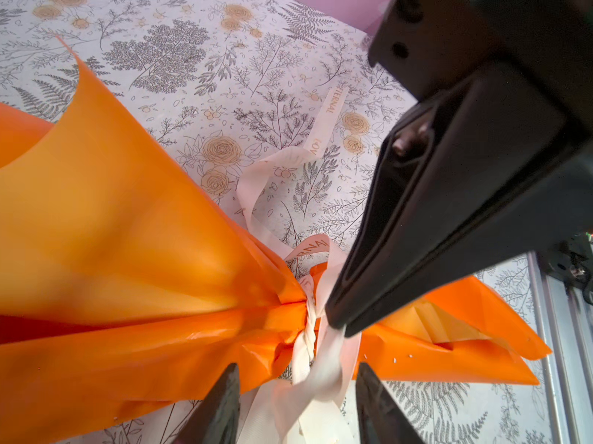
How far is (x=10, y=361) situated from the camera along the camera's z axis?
9.6 cm

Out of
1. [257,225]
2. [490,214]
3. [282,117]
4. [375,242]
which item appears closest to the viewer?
[490,214]

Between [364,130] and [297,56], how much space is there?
0.159 meters

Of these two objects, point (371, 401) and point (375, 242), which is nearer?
point (371, 401)

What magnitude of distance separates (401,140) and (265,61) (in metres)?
0.337

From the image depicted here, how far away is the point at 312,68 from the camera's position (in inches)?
15.03

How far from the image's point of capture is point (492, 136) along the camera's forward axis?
0.057 metres

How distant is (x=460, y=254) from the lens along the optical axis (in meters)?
0.067

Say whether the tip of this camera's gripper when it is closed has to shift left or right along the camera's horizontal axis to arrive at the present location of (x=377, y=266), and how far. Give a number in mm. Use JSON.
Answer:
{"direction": "right", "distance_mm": 24}

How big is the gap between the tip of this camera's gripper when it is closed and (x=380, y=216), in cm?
6.6

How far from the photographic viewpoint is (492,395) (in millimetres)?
207

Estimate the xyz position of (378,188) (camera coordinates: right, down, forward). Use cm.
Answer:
(3.4, -1.3, 10.3)

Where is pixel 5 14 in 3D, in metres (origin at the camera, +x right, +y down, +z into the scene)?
(-0.338, -0.227, 0.303)

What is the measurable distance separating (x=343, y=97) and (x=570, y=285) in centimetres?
35.4

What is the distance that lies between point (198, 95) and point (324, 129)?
0.519 ft

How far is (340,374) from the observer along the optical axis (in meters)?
0.093

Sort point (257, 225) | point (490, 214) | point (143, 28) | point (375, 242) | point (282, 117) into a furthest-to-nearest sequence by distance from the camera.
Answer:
point (143, 28) → point (282, 117) → point (257, 225) → point (375, 242) → point (490, 214)

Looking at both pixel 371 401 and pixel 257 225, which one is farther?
pixel 257 225

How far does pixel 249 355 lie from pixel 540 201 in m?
0.146

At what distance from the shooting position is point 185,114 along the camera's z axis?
0.286 meters

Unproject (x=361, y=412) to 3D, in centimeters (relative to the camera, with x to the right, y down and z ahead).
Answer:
(2.2, 6.0, 8.1)

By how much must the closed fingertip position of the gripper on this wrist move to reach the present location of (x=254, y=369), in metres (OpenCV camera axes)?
(-0.026, 0.029, 0.056)

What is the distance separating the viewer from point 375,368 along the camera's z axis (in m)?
0.147

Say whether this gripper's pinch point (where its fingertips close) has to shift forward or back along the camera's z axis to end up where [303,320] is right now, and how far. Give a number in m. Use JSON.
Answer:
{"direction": "forward", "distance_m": 0.058}

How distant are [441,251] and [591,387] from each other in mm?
323

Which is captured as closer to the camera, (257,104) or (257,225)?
(257,225)

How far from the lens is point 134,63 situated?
0.309m
